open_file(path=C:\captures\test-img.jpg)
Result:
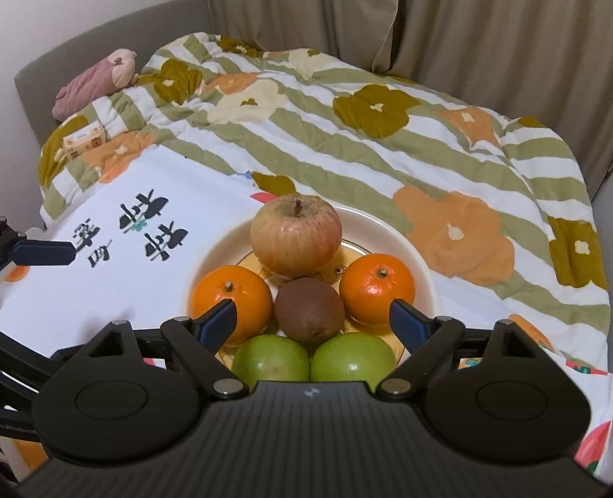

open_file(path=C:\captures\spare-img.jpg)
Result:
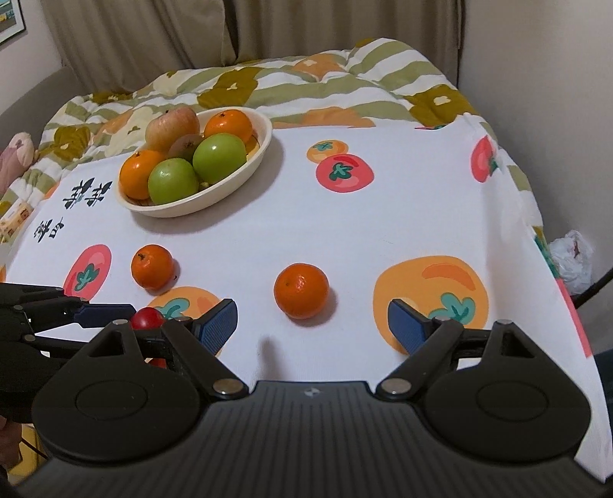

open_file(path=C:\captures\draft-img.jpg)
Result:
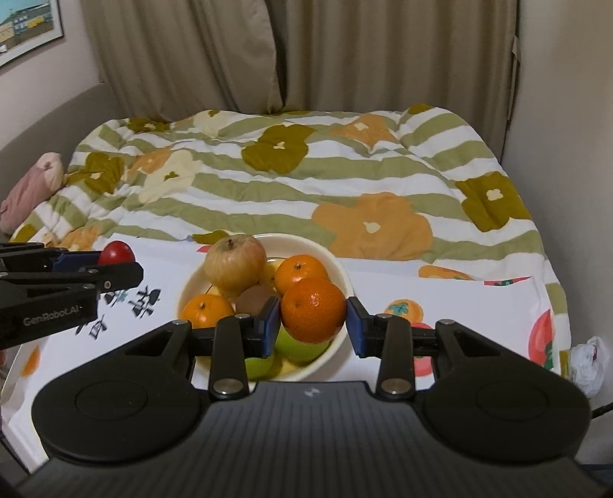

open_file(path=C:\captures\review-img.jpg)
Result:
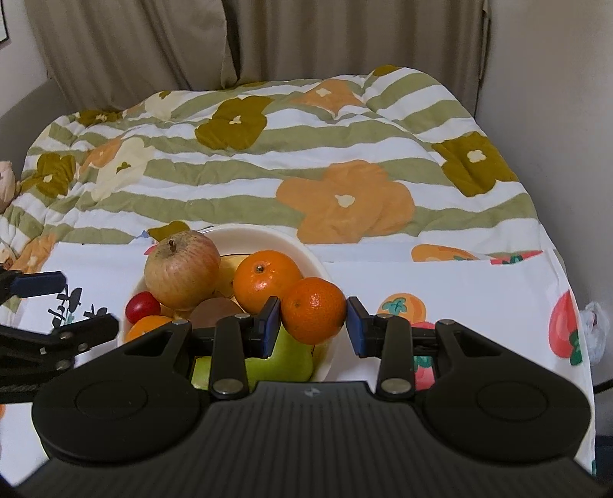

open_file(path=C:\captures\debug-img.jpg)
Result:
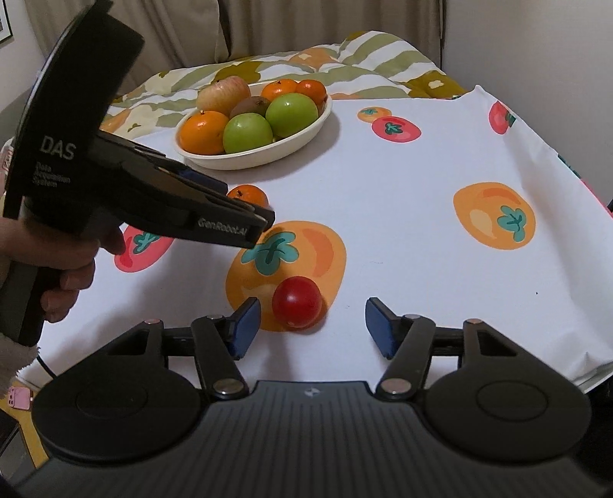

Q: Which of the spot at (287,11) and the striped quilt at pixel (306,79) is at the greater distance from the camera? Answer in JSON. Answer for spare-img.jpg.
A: {"value": "spot at (287,11)"}
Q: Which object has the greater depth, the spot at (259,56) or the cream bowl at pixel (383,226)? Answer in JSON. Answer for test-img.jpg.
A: {"value": "spot at (259,56)"}
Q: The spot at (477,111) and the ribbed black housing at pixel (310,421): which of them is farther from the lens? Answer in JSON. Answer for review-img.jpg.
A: {"value": "spot at (477,111)"}
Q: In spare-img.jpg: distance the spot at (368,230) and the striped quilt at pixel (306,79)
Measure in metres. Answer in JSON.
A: {"value_m": 0.766}
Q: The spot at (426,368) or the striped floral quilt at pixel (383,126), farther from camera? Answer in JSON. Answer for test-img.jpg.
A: {"value": "striped floral quilt at pixel (383,126)"}
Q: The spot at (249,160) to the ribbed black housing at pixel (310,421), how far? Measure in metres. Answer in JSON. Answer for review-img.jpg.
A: {"value_m": 0.724}
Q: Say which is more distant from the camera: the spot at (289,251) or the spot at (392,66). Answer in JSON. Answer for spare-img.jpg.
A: {"value": "spot at (392,66)"}
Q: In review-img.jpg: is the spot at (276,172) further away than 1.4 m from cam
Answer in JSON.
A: {"value": false}
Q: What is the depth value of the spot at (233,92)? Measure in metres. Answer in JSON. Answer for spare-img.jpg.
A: {"value_m": 0.862}
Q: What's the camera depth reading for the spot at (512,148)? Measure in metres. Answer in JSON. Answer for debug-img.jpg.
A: {"value_m": 0.259}
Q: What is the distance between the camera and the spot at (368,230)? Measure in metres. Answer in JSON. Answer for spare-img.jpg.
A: {"value_m": 0.238}
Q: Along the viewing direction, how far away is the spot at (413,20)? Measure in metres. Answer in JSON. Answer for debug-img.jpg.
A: {"value_m": 1.041}
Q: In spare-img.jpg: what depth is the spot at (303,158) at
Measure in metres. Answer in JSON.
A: {"value_m": 0.312}
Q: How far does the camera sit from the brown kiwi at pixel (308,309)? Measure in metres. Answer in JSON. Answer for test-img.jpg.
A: {"value_m": 0.180}
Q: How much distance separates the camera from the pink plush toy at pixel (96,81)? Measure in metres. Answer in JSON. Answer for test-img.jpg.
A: {"value_m": 0.733}
